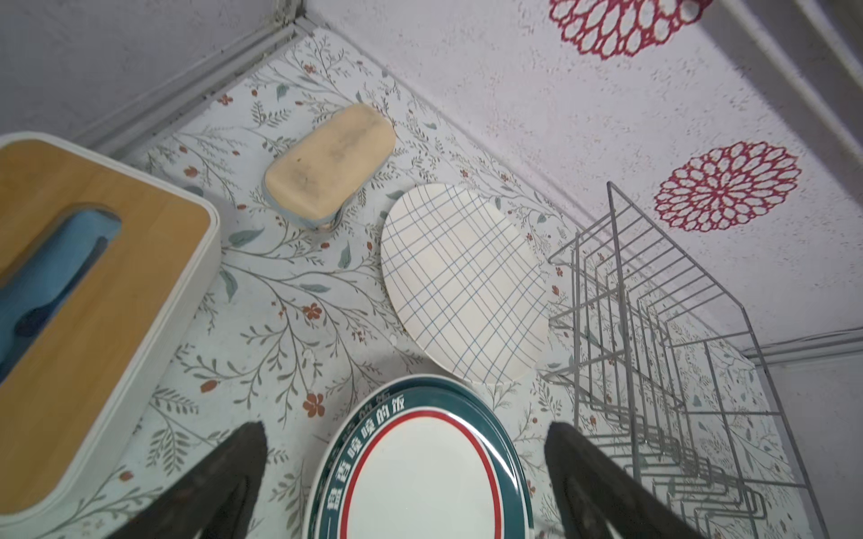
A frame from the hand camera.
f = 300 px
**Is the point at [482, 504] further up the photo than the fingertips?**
no

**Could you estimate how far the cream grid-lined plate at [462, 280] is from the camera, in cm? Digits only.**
37.6

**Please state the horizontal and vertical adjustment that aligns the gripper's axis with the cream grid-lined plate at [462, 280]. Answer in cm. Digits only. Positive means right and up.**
7.3, -9.3

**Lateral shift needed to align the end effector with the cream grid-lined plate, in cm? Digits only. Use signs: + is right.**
7.3

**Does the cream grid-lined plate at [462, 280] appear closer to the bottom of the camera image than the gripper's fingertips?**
no

